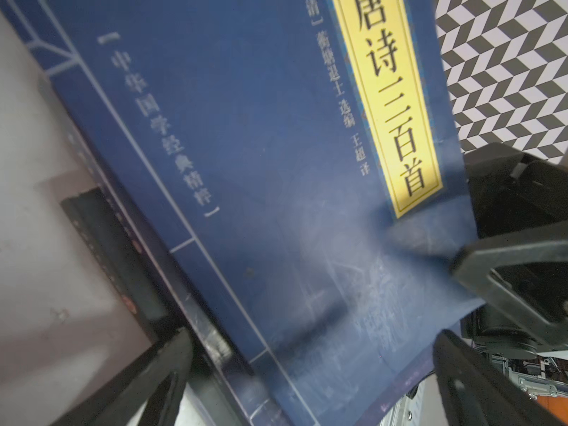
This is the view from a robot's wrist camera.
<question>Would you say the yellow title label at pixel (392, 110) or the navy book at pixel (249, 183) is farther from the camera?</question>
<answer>the yellow title label</answer>
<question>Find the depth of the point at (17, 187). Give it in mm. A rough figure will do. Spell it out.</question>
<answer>seventy-nine millimetres</answer>
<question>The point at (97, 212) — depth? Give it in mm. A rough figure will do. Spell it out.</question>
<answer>eighty-three millimetres</answer>
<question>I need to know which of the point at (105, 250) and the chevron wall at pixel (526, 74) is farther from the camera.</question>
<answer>the chevron wall at pixel (526, 74)</answer>
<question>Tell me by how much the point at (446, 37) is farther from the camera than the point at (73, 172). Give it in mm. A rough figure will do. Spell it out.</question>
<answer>three hundred twenty millimetres</answer>
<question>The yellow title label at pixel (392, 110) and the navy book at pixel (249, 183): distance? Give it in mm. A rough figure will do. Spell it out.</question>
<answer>sixty-nine millimetres</answer>
